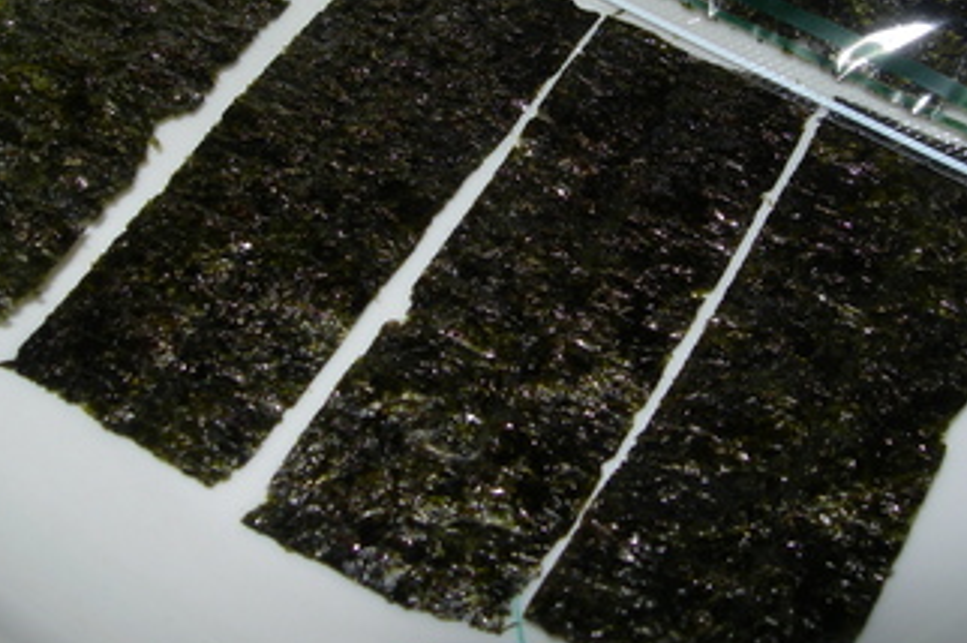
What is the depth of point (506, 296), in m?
0.22
